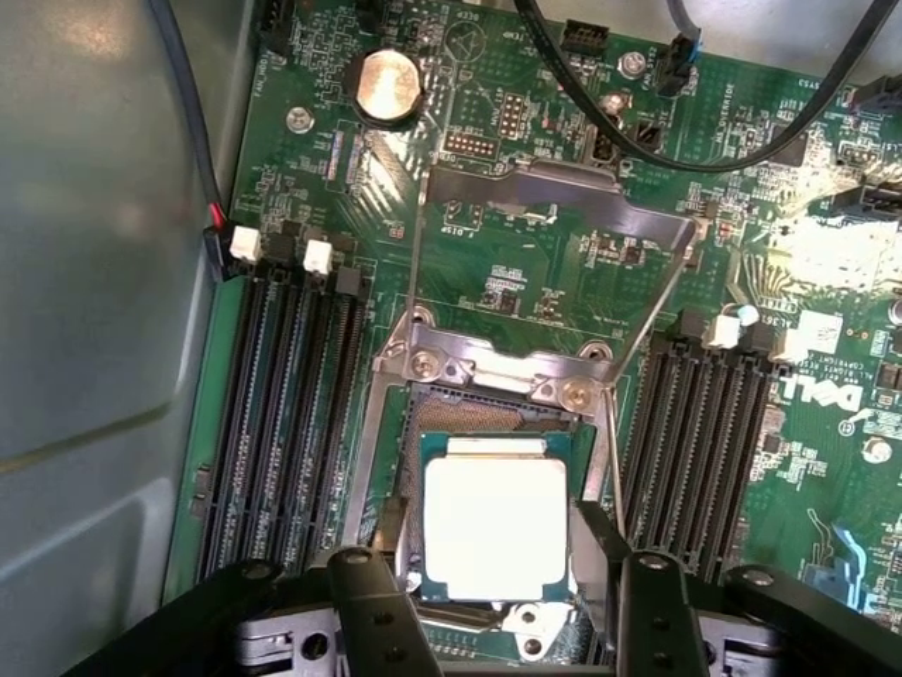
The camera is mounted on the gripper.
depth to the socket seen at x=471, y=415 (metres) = 0.166
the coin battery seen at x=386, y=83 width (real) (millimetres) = 22
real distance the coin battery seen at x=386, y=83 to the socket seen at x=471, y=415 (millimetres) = 100
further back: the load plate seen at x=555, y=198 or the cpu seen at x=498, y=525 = cpu
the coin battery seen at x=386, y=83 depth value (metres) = 0.161
